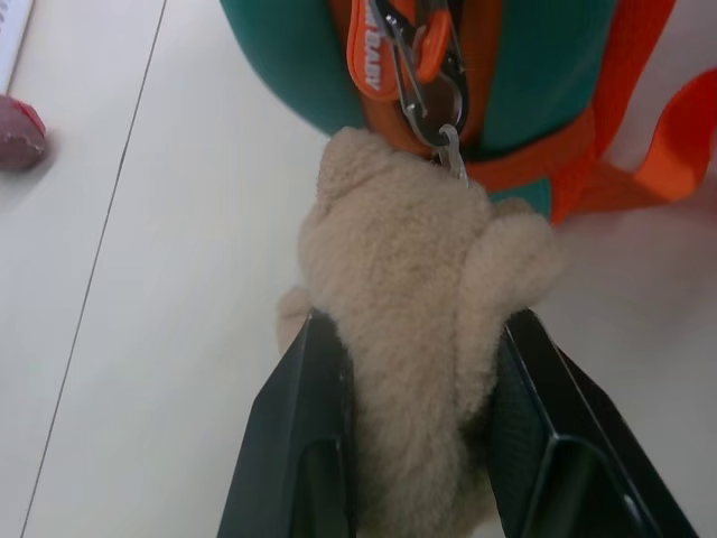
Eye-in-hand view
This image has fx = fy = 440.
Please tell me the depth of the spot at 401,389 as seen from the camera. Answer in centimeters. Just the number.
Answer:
6.5
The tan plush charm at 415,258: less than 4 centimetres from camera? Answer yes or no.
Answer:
No.
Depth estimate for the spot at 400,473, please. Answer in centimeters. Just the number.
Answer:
6.4
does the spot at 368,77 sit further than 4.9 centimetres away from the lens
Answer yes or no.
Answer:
Yes.
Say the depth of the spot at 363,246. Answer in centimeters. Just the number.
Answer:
7.4
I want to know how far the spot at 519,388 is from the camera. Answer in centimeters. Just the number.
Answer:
6.1
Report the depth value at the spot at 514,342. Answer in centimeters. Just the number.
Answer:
6.6
